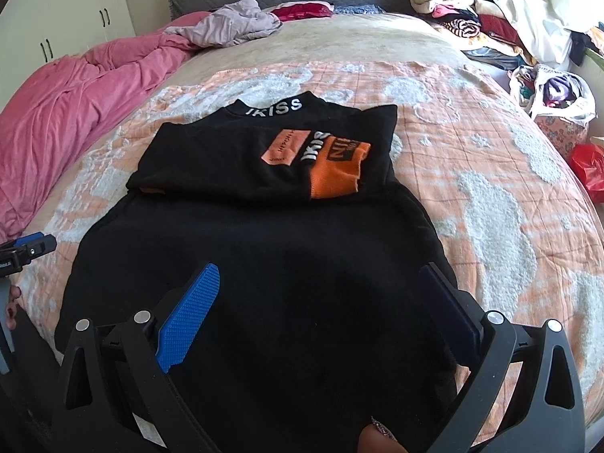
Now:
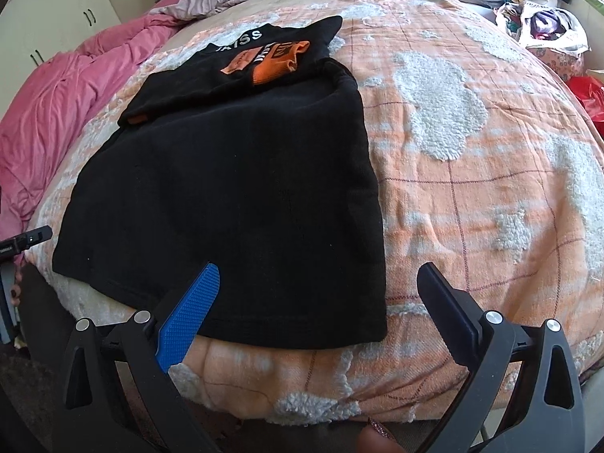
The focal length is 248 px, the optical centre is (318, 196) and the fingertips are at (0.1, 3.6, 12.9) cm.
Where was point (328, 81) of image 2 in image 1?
[401, 219]
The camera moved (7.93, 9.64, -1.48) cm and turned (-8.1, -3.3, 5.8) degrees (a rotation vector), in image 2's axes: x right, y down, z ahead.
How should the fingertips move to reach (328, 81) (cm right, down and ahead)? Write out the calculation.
Match in image 1: (401, 219)
Lens distortion: too large to triangulate
Estimated depth ≈ 22.5 cm
Right of the camera ≈ 1.0 cm
Down from the camera ≈ -11.3 cm
Offset = (right, down, depth) − fingertips = (1.0, -11.3, 22.5) − (0.1, 3.6, 12.9) = (0.9, -14.9, 9.6) cm
Between the fingers? no
